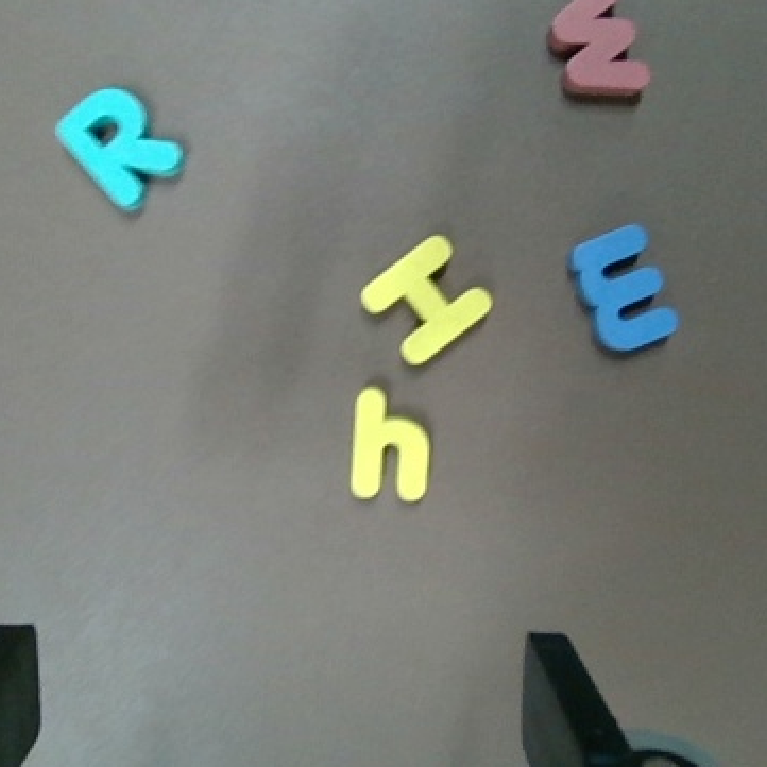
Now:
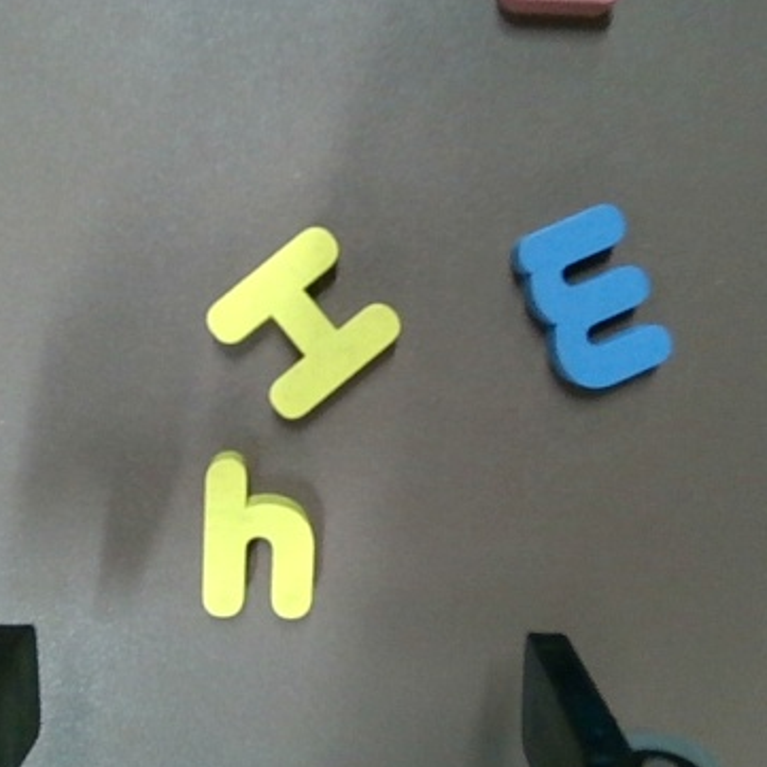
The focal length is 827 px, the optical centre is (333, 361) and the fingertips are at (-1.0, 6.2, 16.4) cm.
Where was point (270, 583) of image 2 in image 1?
[397, 476]
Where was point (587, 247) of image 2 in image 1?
[620, 254]
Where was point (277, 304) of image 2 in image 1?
[408, 287]
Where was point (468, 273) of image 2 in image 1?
[537, 268]
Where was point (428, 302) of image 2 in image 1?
[509, 288]
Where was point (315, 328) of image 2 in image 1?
[433, 303]
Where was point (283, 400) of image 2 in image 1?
[410, 352]
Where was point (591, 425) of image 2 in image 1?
[620, 377]
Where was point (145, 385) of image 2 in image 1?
[316, 339]
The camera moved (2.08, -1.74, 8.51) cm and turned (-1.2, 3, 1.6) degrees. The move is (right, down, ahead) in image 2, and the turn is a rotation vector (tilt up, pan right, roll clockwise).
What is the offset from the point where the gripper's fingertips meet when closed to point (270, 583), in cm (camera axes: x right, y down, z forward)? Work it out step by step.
In image 1: (397, 476)
Lens distortion: small
Corrected for the turn = (397, 476) rotated by (1.2, -3, -1.6) degrees = (356, 457)
Disparity in y = 457 - 583 = -126 px
Pixels from centre = 457 - 361 = 96 px
Depth = (focal length * move down - pixels from centre * move ahead) / disparity = (827 * (-1.74) - 96 * 8.51) / (-126) = (-1438.98 - 816.96) / (-126) = -2255.94 / (-126) = 17.9 cm
Right of the camera = (x - centre x) * depth / focal length = (270 - 333) * 17.9 / 827 = -1.4 cm
Down from the camera = (y - centre y) * depth / focal length = (583 - 361) * 17.9 / 827 = 4.8 cm
Offset = (right, down, depth) - fingertips = (-1.4, 4.8, 17.9) - (-1.0, 6.2, 16.4) = (-0.4, -1.4, 1.5) cm
Between the fingers? no
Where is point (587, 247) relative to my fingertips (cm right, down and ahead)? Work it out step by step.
In image 1: (620, 254)
Lens distortion: small
Corrected for the turn = (620, 254) rotated by (1.2, -3, -1.6) degrees = (570, 231)
Disparity in x = 570 - 587 = -17 px
Pixels from centre = 570 - 333 = 237 px
Depth = (focal length * move right - pixels from centre * move ahead) / disparity = (827 * 2.08 - 237 * 8.51) / (-17) = (1720.16 - 2016.87) / (-17) = -296.71 / (-17) = 17.5 cm
Right of the camera = (x - centre x) * depth / focal length = (587 - 333) * 17.5 / 827 = 5.4 cm
Down from the camera = (y - centre y) * depth / focal length = (247 - 361) * 17.5 / 827 = -2.4 cm
Offset = (right, down, depth) - fingertips = (5.4, -2.4, 17.5) - (-1.0, 6.2, 16.4) = (6.4, -8.6, 1.1) cm
Between the fingers? no
